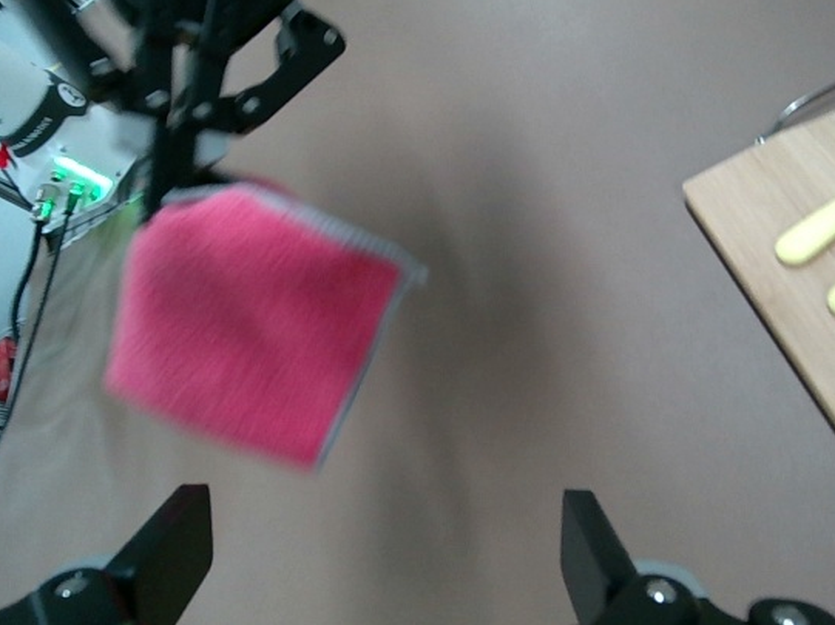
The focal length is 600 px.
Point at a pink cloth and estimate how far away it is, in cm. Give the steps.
Pixel: (258, 301)
Endpoints: (127, 264), (364, 370)
Size in pixels = sqrt((364 - 127)^2 + (370 - 264)^2) = 260 px
Real size: about 9.7 cm
Depth = focal length * real size / size in pixels = 600 * 9.7 / 260 = 22.4 cm
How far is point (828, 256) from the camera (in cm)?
37.9
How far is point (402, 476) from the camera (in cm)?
47.6
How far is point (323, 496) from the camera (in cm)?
50.2
